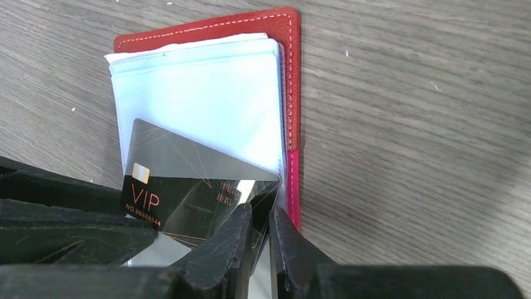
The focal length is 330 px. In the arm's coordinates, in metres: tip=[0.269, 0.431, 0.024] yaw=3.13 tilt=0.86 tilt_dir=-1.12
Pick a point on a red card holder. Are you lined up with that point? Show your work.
Red card holder: at (276, 22)
Spot straight below the gripper: (259, 215)
Offset right in the image ~ 0.007 m
Offset up in the image ~ 0.082 m
Image right, in the arm's axes = (cos(yaw), sin(yaw)) = (cos(3.13), sin(3.13)) = (-1.000, 0.012)
Image up, in the arm's axes = (-sin(yaw), cos(yaw)) = (-0.012, -1.000)
Move = offset right * image right + offset up * image up = 0.007 * (-1.000, 0.012) + 0.082 * (-0.012, -1.000) = (-0.008, -0.082) m
Goal = tip + move = (0.269, 0.431) + (-0.008, -0.082) = (0.261, 0.349) m
Distance to move = sqrt((-0.008)**2 + (-0.082)**2) = 0.082 m
Lined up (within 0.02 m)? 0.082 >= 0.02, so no
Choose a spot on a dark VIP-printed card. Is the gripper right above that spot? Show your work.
Dark VIP-printed card: at (188, 183)
Spot straight below the gripper: (259, 215)
Offset right in the image ~ -0.039 m
Offset up in the image ~ 0.012 m
Image right, in the arm's axes = (cos(yaw), sin(yaw)) = (cos(3.13), sin(3.13)) = (-1.000, 0.012)
Image up, in the arm's axes = (-sin(yaw), cos(yaw)) = (-0.012, -1.000)
Move = offset right * image right + offset up * image up = -0.039 * (-1.000, 0.012) + 0.012 * (-0.012, -1.000) = (0.039, -0.012) m
Goal = tip + move = (0.269, 0.431) + (0.039, -0.012) = (0.308, 0.419) m
Distance to move = sqrt(0.039**2 + (-0.012)**2) = 0.041 m
Lined up (within 0.02 m)? 0.041 >= 0.02, so no
